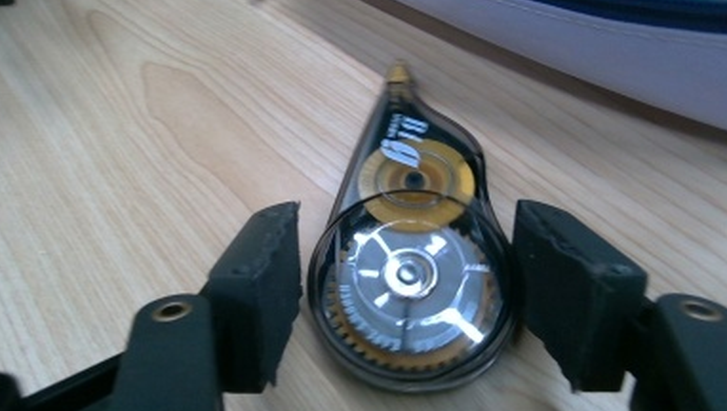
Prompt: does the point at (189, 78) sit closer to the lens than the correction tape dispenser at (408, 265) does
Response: No

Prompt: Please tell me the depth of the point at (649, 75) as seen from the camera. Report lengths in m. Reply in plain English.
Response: The camera is separated from the point at (649, 75) by 0.106 m.

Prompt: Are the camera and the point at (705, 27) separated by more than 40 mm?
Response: Yes

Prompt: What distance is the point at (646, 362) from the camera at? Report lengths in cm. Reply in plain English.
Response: The camera is separated from the point at (646, 362) by 6.1 cm.

